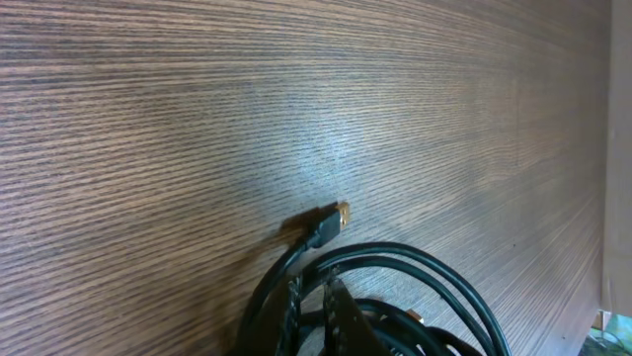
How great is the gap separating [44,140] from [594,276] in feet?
2.88

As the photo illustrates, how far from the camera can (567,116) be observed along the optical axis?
1.482 feet

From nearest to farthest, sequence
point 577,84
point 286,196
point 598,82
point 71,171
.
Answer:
1. point 71,171
2. point 286,196
3. point 577,84
4. point 598,82

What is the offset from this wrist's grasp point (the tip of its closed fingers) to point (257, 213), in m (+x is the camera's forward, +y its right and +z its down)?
(0.051, -0.026, -0.018)

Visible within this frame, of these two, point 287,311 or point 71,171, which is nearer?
point 287,311

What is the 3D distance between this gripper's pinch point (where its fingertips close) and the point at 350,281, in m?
0.10

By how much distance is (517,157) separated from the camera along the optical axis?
342mm

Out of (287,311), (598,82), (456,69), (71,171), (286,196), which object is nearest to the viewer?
(287,311)

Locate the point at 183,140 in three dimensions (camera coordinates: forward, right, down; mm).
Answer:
(123, -52, -15)

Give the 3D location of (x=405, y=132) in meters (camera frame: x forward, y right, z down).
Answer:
(0.213, 0.059, -0.031)

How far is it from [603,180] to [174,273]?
83.1cm

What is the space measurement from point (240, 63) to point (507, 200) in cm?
30.8

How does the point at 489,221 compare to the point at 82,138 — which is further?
the point at 489,221

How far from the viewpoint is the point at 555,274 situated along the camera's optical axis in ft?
1.52

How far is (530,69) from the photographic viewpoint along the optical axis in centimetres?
35.3

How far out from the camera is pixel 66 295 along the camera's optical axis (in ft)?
0.34

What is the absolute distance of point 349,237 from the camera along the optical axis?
184 millimetres

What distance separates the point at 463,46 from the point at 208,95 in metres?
0.22

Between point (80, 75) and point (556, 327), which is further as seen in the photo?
point (556, 327)

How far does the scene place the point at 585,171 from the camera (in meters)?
0.54

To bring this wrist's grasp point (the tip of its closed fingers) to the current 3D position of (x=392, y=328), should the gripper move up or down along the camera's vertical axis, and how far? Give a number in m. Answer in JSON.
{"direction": "down", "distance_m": 0.045}

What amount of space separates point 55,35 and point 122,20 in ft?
0.07

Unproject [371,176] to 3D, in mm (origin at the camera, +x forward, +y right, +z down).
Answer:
(194, 33, -1)

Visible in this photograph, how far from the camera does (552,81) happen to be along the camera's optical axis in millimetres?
402

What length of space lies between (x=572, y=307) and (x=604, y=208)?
0.26 meters

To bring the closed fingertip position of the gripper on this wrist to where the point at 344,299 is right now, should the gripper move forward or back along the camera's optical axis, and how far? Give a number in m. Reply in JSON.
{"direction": "back", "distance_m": 0.018}

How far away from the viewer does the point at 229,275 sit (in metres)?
0.14
